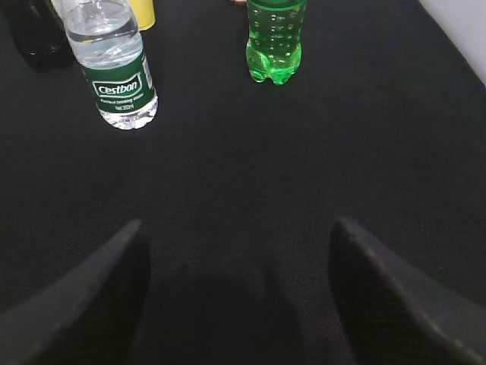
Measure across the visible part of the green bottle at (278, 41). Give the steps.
True span ≈ 5.5 cm
Edge pixels: (247, 41), (301, 42)
Span in the image = √((301 − 247)² + (42 − 41)²) = 54 px
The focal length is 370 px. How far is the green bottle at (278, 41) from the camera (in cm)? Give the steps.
Distance from the camera = focal length × true span / span in the image = 370 × 5.5 / 54 = 37.7 cm
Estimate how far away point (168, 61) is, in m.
0.417
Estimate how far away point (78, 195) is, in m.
0.306
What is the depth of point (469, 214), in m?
0.294
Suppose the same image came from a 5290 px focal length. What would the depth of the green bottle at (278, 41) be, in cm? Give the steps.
Distance from the camera = focal length × true span / span in the image = 5290 × 5.5 / 54 = 538.8 cm
